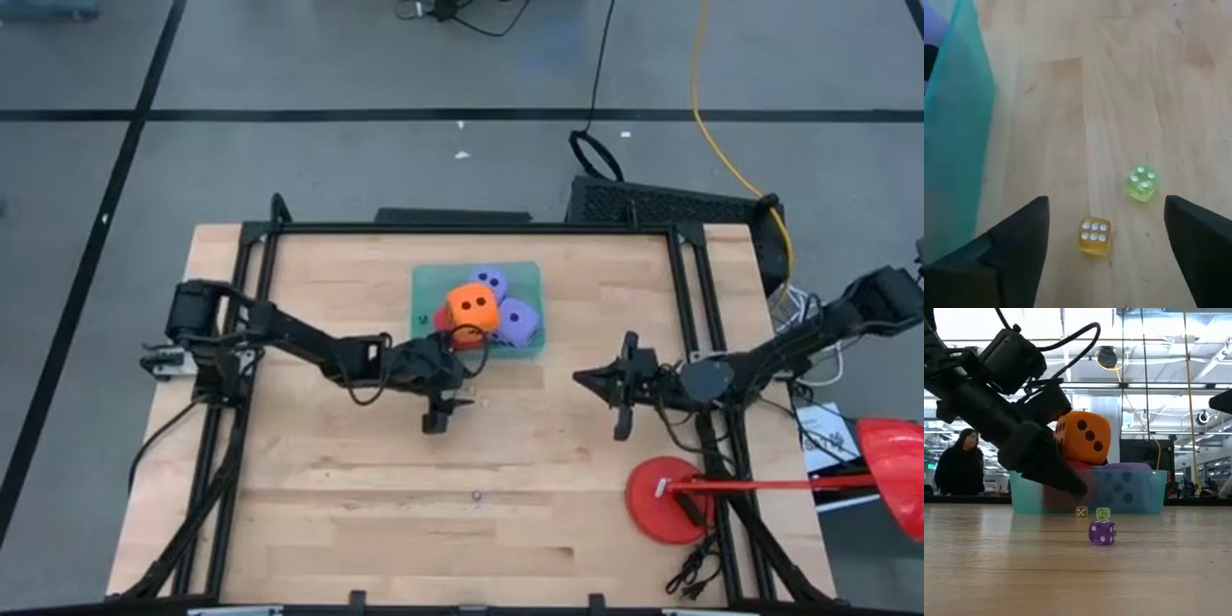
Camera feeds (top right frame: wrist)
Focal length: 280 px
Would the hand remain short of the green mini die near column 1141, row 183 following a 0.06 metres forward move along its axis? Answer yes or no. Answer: No.
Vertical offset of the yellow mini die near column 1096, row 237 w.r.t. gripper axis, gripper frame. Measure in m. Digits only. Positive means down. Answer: +0.019
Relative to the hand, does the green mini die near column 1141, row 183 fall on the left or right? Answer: right
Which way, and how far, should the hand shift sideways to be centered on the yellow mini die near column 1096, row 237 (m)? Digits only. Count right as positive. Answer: -0.003
